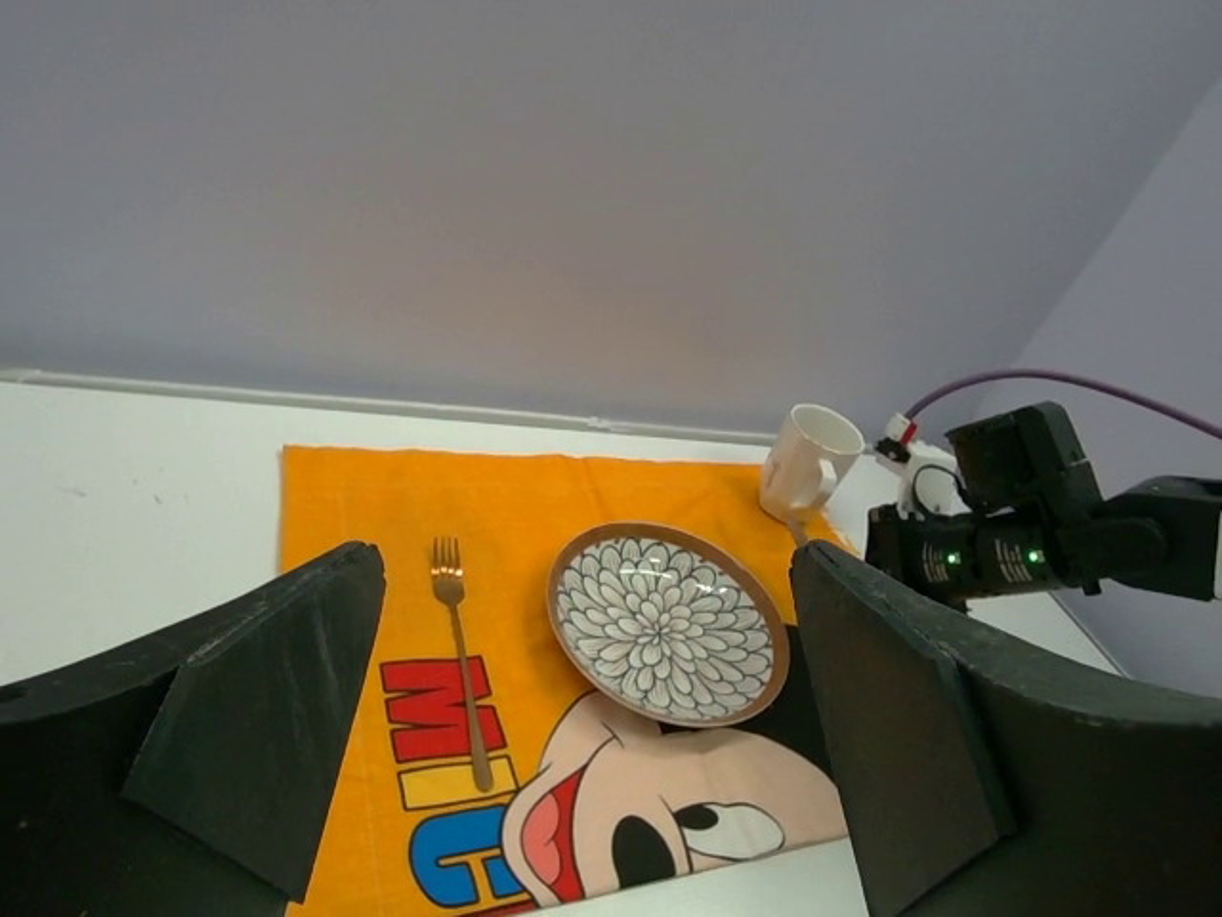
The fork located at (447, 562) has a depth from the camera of 24 in.
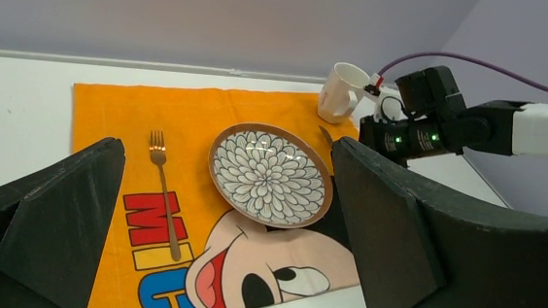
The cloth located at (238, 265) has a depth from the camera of 19 in.
